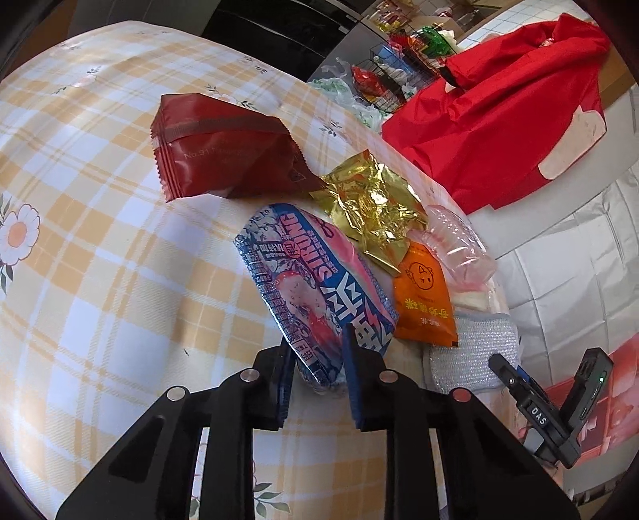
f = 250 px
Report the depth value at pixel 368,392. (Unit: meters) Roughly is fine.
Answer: 0.07 meters or so.
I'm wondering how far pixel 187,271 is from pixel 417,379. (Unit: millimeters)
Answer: Estimated: 197 millimeters.
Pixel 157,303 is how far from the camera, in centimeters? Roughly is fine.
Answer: That's 10 centimeters.
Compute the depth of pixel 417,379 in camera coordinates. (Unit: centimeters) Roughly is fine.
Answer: It's about 19 centimeters away.
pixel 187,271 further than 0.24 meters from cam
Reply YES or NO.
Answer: NO
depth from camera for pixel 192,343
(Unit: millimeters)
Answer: Close to 103 millimeters.
